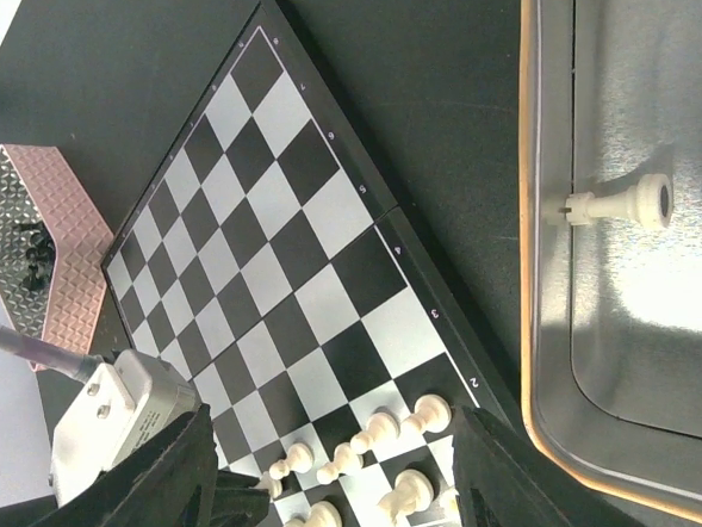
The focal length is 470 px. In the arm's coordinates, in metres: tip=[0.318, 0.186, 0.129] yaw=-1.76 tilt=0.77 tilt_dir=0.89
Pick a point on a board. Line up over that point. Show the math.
Board: at (268, 267)
Where the gripper would land: (528, 327)
Gap right in the picture ≈ -0.136 m
Gap up in the picture ≈ 0.017 m
Picture right, in the arm's axes = (cos(yaw), sin(yaw)) = (cos(-1.76), sin(-1.76)) = (-0.188, -0.982)
Picture up, in the arm's axes = (-sin(yaw), cos(yaw)) = (0.982, -0.188)
Move = gap right · picture right + gap up · picture up = -0.136 · (-0.188, -0.982) + 0.017 · (0.982, -0.188) = (0.042, 0.130) m
Target = tip + move = (0.318, 0.186) + (0.042, 0.130) = (0.360, 0.316) m
Distance to move = √(0.042² + 0.130²) = 0.137 m
Already lined up (within 0.02 m)? 0.137 ≥ 0.02, so no
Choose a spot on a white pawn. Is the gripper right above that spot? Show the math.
White pawn: at (381, 428)
Where the gripper would land: (528, 327)
Gap right in the picture ≈ -0.055 m
Gap up in the picture ≈ -0.050 m
Picture right, in the arm's axes = (cos(yaw), sin(yaw)) = (cos(-1.76), sin(-1.76)) = (-0.188, -0.982)
Picture up, in the arm's axes = (-sin(yaw), cos(yaw)) = (0.982, -0.188)
Move = gap right · picture right + gap up · picture up = -0.055 · (-0.188, -0.982) + (-0.050) · (0.982, -0.188) = (-0.039, 0.063) m
Target = tip + move = (0.318, 0.186) + (-0.039, 0.063) = (0.279, 0.249) m
Distance to move = √((-0.039)² + 0.063²) = 0.074 m
Lined up (within 0.02 m)? 0.074 ≥ 0.02, so no
